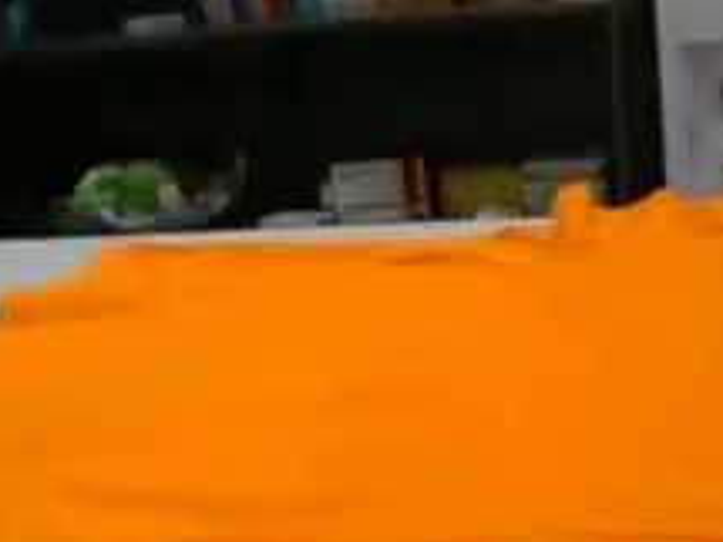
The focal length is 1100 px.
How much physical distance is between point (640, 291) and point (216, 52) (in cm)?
180.1

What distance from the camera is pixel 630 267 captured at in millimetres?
639

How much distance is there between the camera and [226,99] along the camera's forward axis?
2326 millimetres

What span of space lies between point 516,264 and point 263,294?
0.515 feet

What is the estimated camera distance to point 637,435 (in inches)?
17.41

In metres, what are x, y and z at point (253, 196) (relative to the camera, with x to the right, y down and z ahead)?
(-0.210, -0.146, 2.376)

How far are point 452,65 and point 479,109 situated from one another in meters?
0.093

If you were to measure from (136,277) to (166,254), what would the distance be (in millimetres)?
57

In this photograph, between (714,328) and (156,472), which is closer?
(156,472)

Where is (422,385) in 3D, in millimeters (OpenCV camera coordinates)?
(30, 55, 530)

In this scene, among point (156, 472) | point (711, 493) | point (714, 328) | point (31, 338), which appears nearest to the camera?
point (711, 493)

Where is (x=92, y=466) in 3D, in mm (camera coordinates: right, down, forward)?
(-116, 86, 500)

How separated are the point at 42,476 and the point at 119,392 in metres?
0.090

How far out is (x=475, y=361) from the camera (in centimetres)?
54.7

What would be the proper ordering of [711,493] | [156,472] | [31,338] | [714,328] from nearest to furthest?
[711,493]
[156,472]
[714,328]
[31,338]

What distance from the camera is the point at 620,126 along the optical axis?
1.730 metres

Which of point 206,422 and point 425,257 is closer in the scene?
point 206,422

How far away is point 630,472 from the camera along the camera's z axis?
1.351ft

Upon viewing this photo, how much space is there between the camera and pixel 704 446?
42.1 cm

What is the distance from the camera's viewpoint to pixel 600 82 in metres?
2.017

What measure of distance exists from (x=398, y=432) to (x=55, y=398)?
19.7 centimetres

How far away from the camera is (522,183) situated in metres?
2.025

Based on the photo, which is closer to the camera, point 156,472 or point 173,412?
point 156,472
